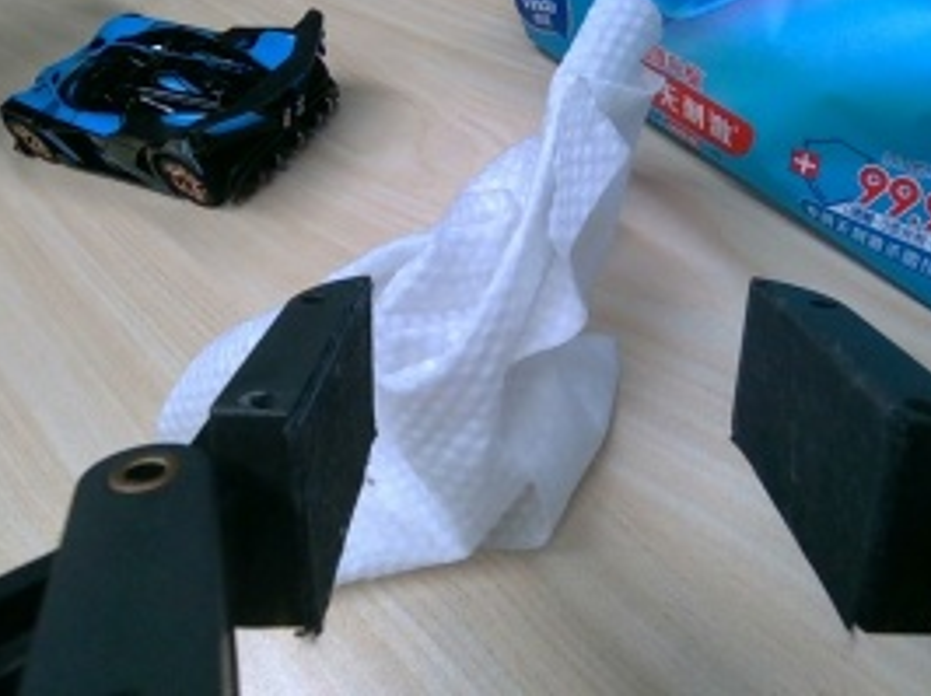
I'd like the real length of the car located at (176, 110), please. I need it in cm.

12.5 centimetres.

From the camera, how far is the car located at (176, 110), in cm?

24.6 centimetres.

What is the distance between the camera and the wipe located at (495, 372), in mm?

132 millimetres.

